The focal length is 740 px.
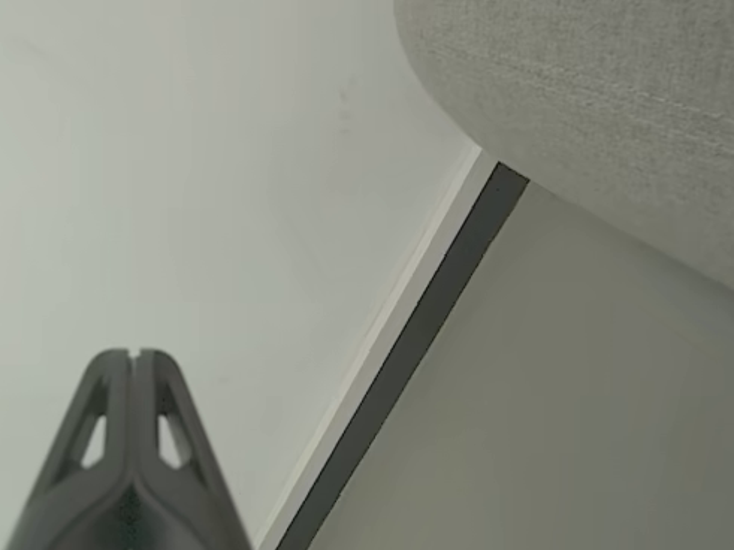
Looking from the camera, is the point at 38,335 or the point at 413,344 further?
the point at 413,344

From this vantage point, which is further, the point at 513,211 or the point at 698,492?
the point at 513,211

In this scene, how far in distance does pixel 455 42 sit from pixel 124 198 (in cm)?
36.6

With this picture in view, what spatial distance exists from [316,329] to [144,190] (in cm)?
23.1

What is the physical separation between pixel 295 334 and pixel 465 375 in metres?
0.175

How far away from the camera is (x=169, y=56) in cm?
59.3

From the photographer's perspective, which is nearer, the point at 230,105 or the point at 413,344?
the point at 230,105

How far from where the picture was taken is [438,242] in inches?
30.00

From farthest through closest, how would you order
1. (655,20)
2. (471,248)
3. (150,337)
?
(471,248)
(150,337)
(655,20)

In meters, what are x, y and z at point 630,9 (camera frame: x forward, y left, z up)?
(0.257, -0.077, 0.080)

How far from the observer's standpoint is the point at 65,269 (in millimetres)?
625

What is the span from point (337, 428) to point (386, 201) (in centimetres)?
25.3

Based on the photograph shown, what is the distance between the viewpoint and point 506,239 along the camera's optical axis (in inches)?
31.39

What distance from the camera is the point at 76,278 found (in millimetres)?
633

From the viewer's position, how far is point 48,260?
616mm

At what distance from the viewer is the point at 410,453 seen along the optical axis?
2.679 ft

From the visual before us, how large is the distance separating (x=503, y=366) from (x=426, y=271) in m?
0.115

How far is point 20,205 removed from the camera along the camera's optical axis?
587 mm

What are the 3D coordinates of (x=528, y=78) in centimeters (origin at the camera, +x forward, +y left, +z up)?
(31.2, -5.8, 7.5)

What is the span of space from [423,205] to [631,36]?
48.9 centimetres

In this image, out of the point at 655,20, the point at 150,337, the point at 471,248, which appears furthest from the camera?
the point at 471,248

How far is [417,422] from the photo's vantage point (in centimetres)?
82.4

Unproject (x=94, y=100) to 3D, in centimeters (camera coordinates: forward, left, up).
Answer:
(58.1, 22.1, 14.8)
